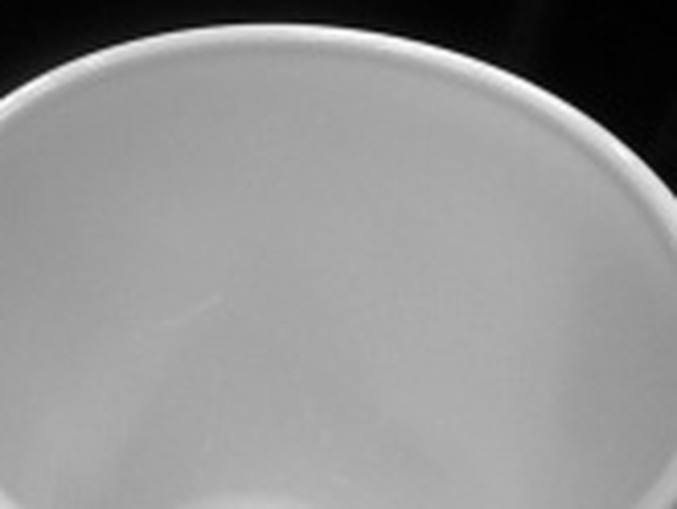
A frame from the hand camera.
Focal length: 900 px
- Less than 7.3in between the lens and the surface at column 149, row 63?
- yes
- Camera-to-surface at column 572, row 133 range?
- approximately 4in
